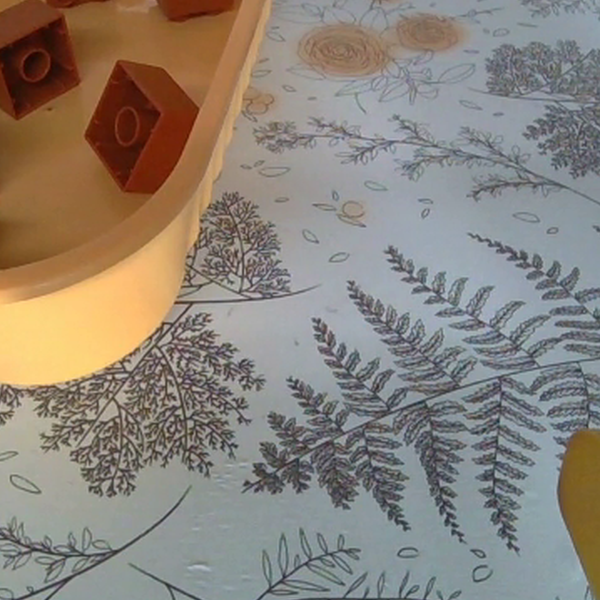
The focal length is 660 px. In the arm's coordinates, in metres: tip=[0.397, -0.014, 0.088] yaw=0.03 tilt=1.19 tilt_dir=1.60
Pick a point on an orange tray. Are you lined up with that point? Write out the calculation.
Orange tray: at (86, 254)
Going straight down, the gripper lands at: (239, 598)
Gap right in the picture ≈ -0.029 m
Gap up in the picture ≈ 0.045 m
Picture right, in the arm's axes = (cos(yaw), sin(yaw)) = (cos(0.03), sin(0.03)) = (1.000, 0.030)
Picture up, in the arm's axes = (-sin(yaw), cos(yaw)) = (-0.030, 1.000)
Move = gap right × picture right + gap up × picture up = -0.029 × (1.000, 0.030) + 0.045 × (-0.030, 1.000) = (-0.030, 0.044) m
Target = tip + move = (0.397, -0.014) + (-0.030, 0.044) = (0.367, 0.030) m
Length of the move = √((-0.030)² + 0.044²) = 0.053 m
Lined up (within 0.02 m)? 0.053 ≥ 0.02, so no
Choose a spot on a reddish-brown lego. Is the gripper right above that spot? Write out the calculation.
Reddish-brown lego: at (137, 129)
Going straight down, the gripper lands at: (239, 598)
Gap right in the picture ≈ -0.029 m
Gap up in the picture ≈ 0.126 m
Picture right, in the arm's axes = (cos(yaw), sin(yaw)) = (cos(0.03), sin(0.03)) = (1.000, 0.030)
Picture up, in the arm's axes = (-sin(yaw), cos(yaw)) = (-0.030, 1.000)
Move = gap right × picture right + gap up × picture up = -0.029 × (1.000, 0.030) + 0.126 × (-0.030, 1.000) = (-0.033, 0.125) m
Target = tip + move = (0.397, -0.014) + (-0.033, 0.125) = (0.364, 0.111) m
Length of the move = √((-0.033)² + 0.125²) = 0.129 m
Lined up (within 0.02 m)? 0.129 ≥ 0.02, so no
